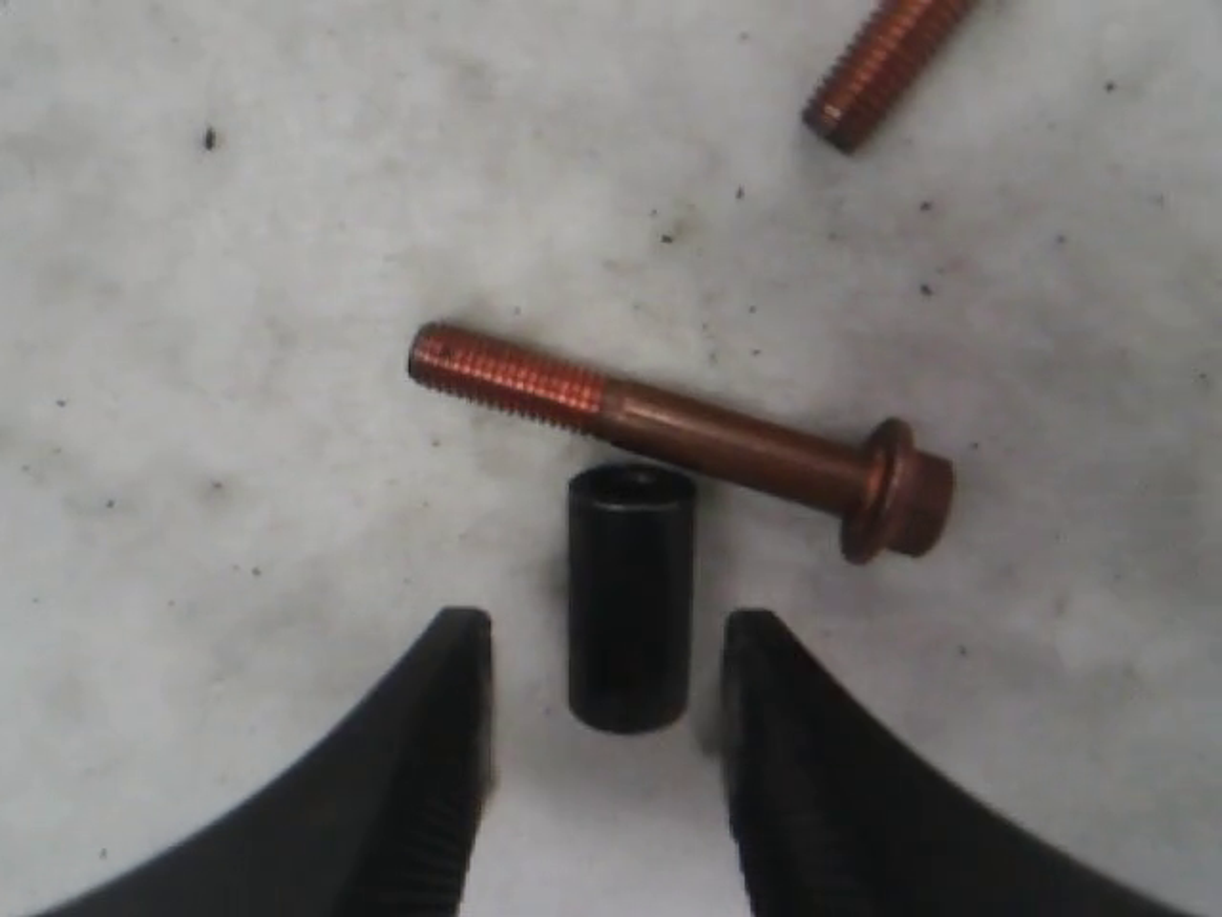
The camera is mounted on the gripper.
Query: The black sleeve width?
Result: 0.017 m
Query: dist the copper-coloured bolt at (707, 444) to the black sleeve at (631, 597)?
Result: 0.023 m
Query: Along whichever side is longest, how long is the black sleeve?
Result: 0.038 m
Query: Quick one: depth of the copper-coloured bolt?
Result: 0.124 m
